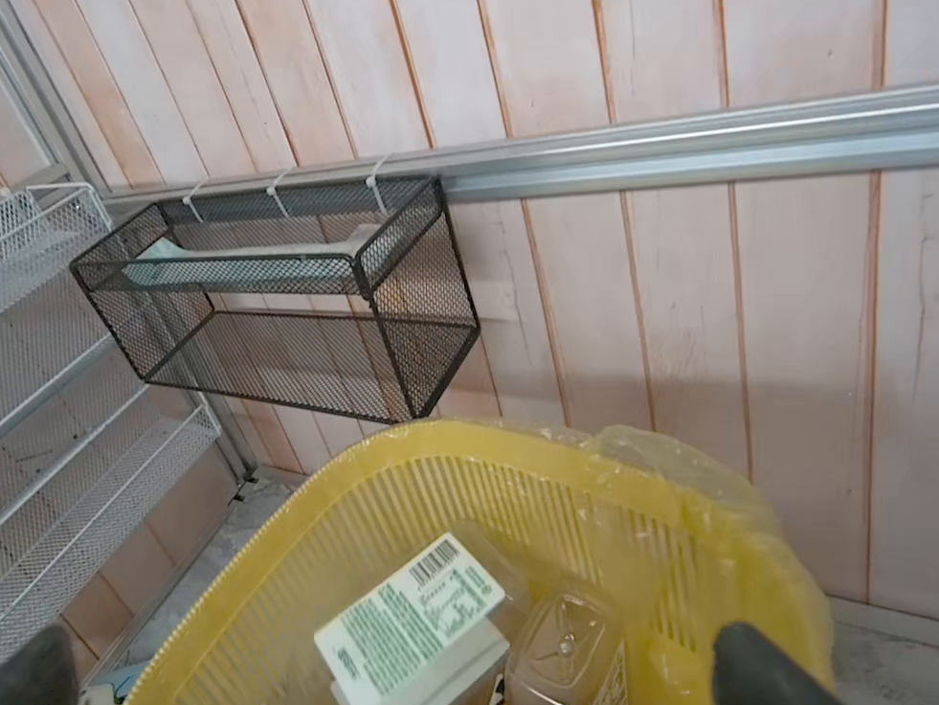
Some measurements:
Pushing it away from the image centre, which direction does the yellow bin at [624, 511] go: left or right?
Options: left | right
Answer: right
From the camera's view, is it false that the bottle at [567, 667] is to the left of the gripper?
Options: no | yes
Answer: yes
